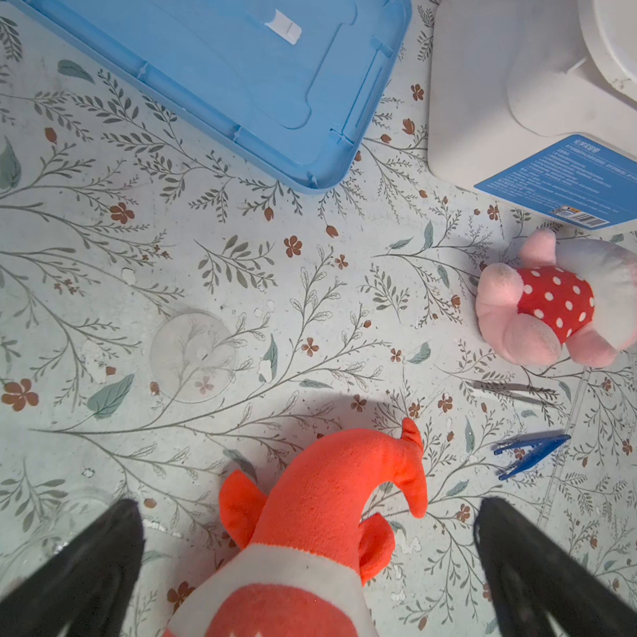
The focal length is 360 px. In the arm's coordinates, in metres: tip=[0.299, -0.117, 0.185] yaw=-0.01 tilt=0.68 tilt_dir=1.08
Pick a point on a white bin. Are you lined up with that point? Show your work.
White bin: pixel (626, 113)
Going straight down, the gripper lands at: (222, 422)
Gap right in the picture ≈ 0.236 m
Gap up in the picture ≈ 0.191 m
Picture right, in the arm's axes = (cos(yaw), sin(yaw)) = (cos(-0.01), sin(-0.01)) = (1.000, -0.010)
Picture up, in the arm's axes = (-sin(yaw), cos(yaw)) = (0.010, 1.000)
Move = gap right · picture right + gap up · picture up = 0.236 · (1.000, -0.010) + 0.191 · (0.010, 1.000) = (0.238, 0.189) m
Target = tip + move = (0.299, -0.117) + (0.238, 0.189) = (0.537, 0.072) m
Distance to move = √(0.238² + 0.189²) = 0.304 m
Lined up (within 0.02 m)? 0.304 ≥ 0.02, so no
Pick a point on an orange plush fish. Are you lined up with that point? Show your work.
Orange plush fish: pixel (286, 589)
Going straight down, the gripper lands at: (222, 422)
Gap right in the picture ≈ 0.027 m
Gap up in the picture ≈ -0.073 m
Picture right, in the arm's axes = (cos(yaw), sin(yaw)) = (cos(-0.01), sin(-0.01)) = (1.000, -0.010)
Picture up, in the arm's axes = (-sin(yaw), cos(yaw)) = (0.010, 1.000)
Move = gap right · picture right + gap up · picture up = 0.027 · (1.000, -0.010) + (-0.073) · (0.010, 1.000) = (0.026, -0.073) m
Target = tip + move = (0.299, -0.117) + (0.026, -0.073) = (0.325, -0.190) m
Distance to move = √(0.026² + (-0.073)²) = 0.077 m
Lined up (within 0.02 m)? 0.077 ≥ 0.02, so no
